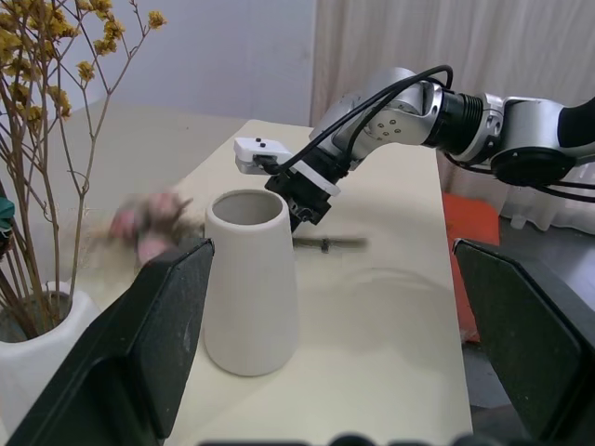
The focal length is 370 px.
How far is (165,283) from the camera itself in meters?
0.072

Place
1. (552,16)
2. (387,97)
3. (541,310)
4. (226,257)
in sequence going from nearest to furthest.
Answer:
(541,310), (226,257), (387,97), (552,16)

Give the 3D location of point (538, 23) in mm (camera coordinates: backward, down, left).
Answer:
(-1077, -602, -713)

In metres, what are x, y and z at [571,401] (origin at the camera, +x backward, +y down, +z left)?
(-0.062, 0.030, -0.046)

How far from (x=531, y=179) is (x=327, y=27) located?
101.1 centimetres

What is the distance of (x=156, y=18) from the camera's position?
29.5 cm

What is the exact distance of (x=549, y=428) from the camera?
0.066 meters

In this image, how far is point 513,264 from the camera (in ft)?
0.259

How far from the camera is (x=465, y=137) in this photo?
34.7 cm

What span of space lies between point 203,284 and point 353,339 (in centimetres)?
26.6

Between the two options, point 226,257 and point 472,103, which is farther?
point 472,103

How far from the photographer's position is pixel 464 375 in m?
0.307

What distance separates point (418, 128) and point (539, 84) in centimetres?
111.0

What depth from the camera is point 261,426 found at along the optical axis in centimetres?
26.4

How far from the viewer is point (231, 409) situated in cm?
27.3

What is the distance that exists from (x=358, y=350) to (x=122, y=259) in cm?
26.5

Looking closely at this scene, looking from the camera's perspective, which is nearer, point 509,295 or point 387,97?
point 509,295

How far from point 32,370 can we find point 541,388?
0.601 ft

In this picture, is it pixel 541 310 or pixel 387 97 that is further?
pixel 387 97

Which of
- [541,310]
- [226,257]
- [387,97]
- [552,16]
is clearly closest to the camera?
[541,310]

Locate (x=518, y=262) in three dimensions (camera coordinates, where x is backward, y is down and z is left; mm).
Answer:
(-79, 8, -47)

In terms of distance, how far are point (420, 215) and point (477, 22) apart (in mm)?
926

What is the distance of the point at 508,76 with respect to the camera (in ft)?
3.832
